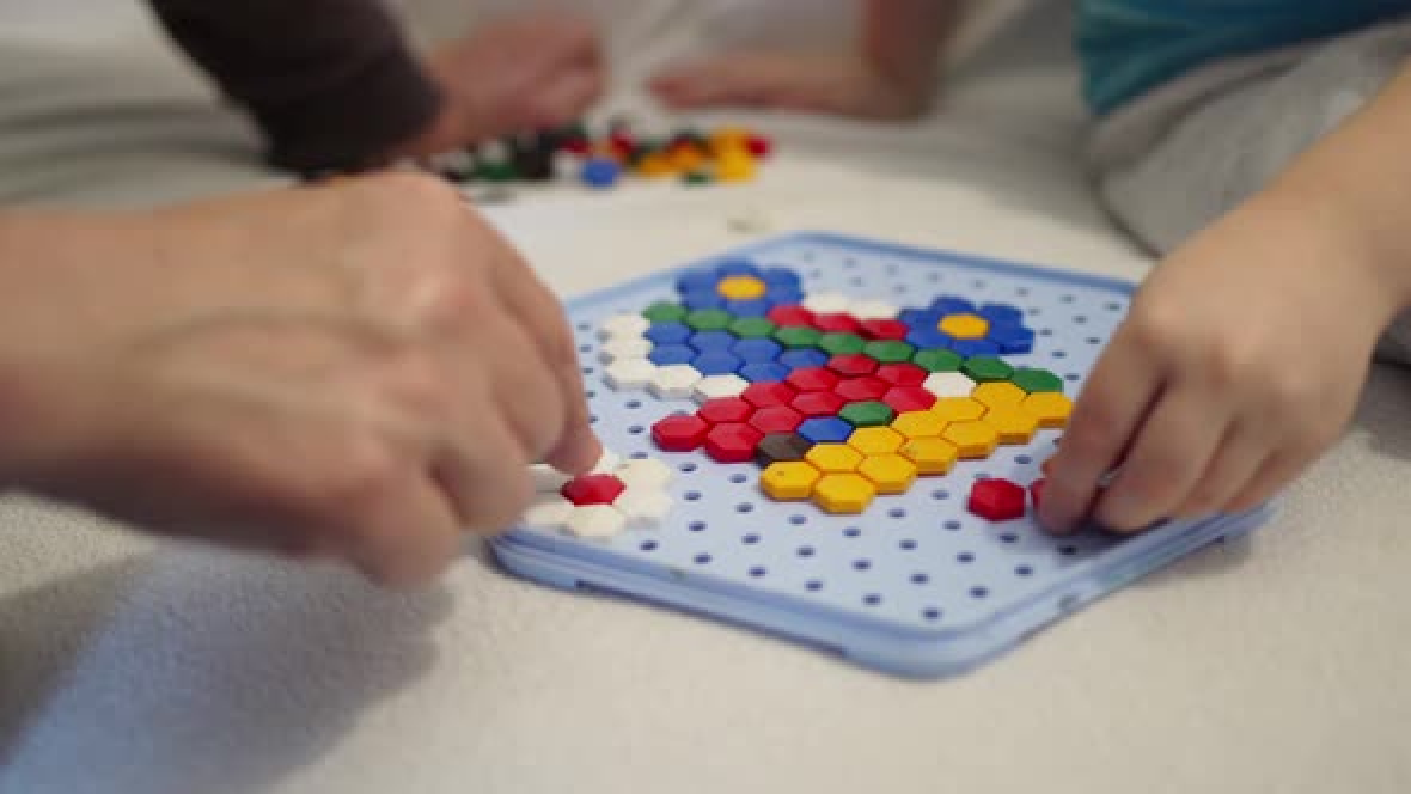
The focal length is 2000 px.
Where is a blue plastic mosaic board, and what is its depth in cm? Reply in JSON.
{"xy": [895, 544], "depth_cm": 52.3}
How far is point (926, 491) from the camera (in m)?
0.55
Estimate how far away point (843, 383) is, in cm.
60.2
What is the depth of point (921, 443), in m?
0.56
